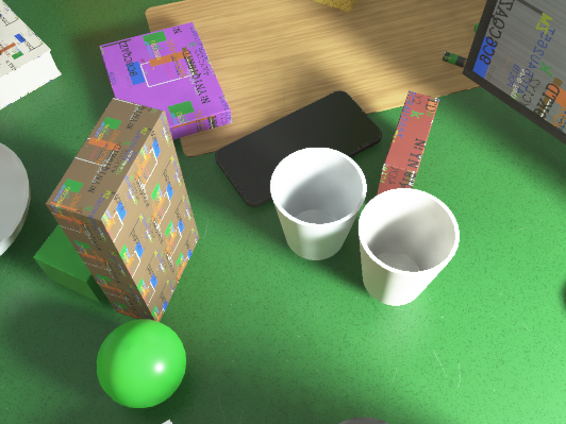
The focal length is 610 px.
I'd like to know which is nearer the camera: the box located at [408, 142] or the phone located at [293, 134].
The box
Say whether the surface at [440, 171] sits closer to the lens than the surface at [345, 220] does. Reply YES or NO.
NO
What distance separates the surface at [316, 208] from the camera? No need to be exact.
57 centimeters
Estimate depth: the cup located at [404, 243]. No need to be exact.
53 centimeters
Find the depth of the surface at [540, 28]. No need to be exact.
46 centimeters
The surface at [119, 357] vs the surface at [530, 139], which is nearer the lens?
The surface at [119, 357]
